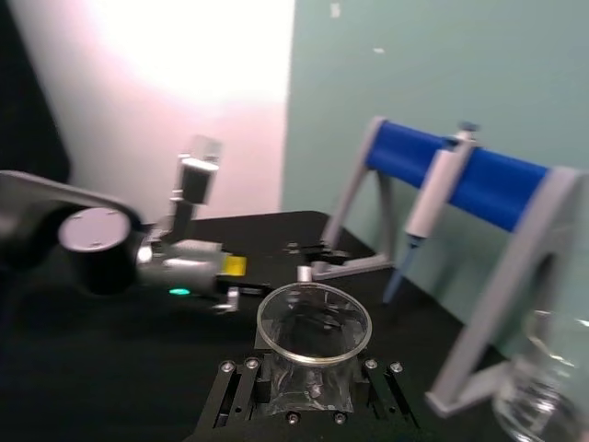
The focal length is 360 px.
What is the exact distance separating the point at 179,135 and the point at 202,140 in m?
0.767

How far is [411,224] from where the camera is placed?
0.425 meters

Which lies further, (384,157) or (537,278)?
(384,157)

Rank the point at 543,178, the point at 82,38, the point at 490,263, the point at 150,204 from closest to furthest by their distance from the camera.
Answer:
the point at 543,178, the point at 490,263, the point at 82,38, the point at 150,204

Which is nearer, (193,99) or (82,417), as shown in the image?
(82,417)

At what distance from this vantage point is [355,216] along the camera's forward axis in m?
0.799

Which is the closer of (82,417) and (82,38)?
(82,417)

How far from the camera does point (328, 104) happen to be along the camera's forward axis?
85.8 cm

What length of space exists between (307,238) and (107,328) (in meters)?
0.410

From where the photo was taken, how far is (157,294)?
54.2 cm

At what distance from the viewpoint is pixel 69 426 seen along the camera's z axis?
345 mm

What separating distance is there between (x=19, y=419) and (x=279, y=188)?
35.77 inches

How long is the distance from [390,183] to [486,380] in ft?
1.030

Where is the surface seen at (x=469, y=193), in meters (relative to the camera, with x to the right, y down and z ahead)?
(0.196, -0.030, 0.398)

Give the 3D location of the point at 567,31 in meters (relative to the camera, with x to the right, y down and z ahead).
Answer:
(0.297, -0.204, 0.388)

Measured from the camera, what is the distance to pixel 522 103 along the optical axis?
439 mm

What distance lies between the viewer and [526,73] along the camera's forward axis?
1.410 ft

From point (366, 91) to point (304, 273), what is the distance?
1.550 feet

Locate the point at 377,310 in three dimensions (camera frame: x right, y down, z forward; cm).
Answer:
(13.1, 13.7, 55.5)

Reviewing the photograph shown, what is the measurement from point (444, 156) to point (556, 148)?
0.133 m

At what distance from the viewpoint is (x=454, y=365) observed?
0.384 m

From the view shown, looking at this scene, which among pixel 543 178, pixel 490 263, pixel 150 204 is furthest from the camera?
pixel 150 204

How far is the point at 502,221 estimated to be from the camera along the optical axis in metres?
0.365
